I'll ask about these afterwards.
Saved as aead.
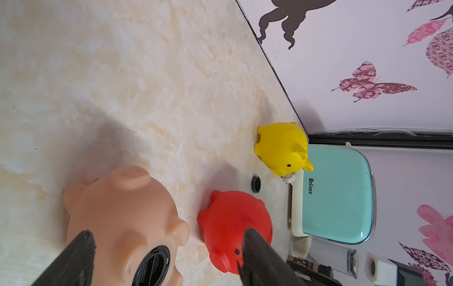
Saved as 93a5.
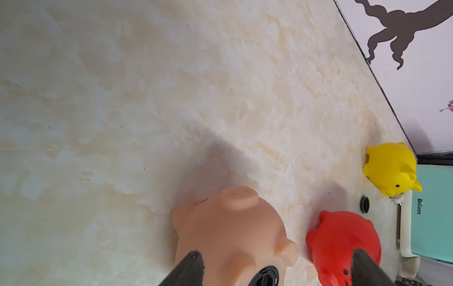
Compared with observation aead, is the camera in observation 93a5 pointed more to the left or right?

left

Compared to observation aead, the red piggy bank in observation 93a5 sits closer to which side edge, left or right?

right

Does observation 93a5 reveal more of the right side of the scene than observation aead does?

no

